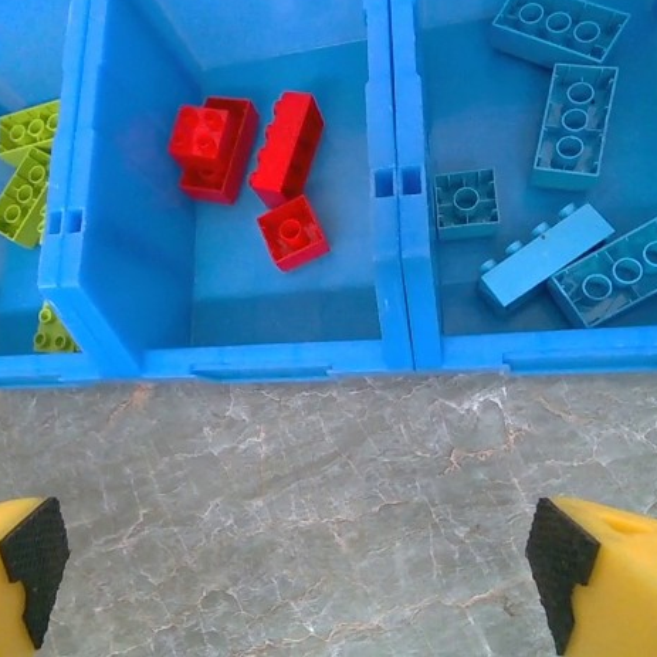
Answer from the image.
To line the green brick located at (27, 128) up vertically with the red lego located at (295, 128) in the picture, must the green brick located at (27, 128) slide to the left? no
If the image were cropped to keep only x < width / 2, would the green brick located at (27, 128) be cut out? no
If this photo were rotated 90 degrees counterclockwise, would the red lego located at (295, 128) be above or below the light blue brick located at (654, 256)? below
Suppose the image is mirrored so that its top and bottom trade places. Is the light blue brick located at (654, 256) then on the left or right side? right
